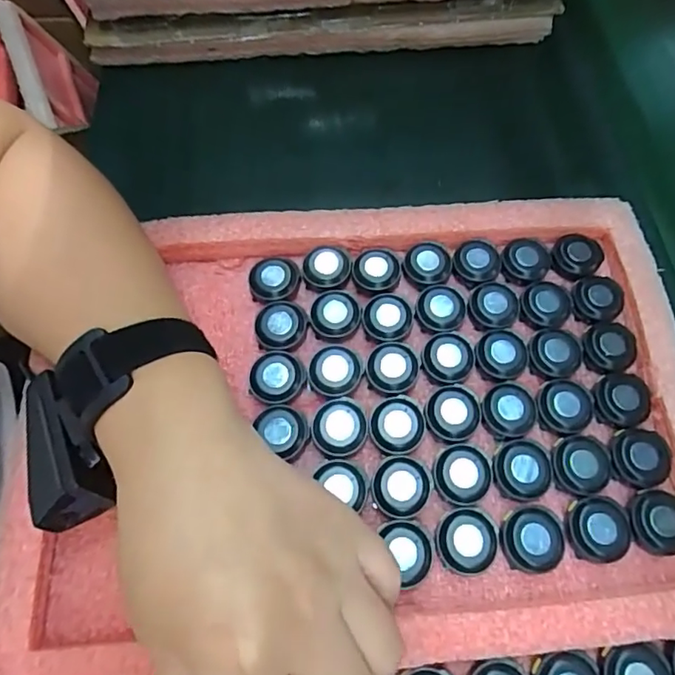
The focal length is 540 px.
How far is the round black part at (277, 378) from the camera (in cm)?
29.6
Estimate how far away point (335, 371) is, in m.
0.290
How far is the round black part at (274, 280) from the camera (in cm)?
32.3
